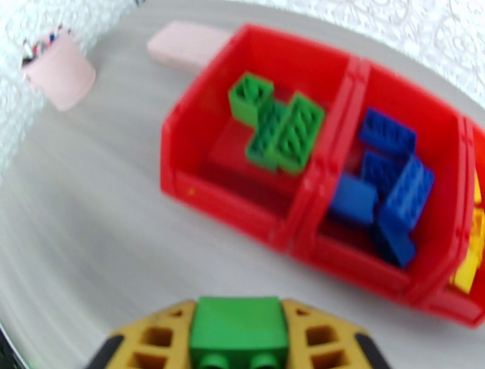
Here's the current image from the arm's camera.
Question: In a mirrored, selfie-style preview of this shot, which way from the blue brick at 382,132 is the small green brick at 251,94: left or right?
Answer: right

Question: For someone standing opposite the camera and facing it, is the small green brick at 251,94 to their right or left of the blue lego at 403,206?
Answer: right

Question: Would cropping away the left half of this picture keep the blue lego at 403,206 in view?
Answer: yes

